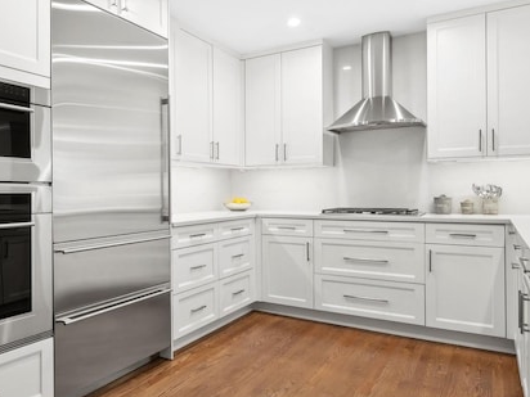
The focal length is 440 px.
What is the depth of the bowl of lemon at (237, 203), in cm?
435.2
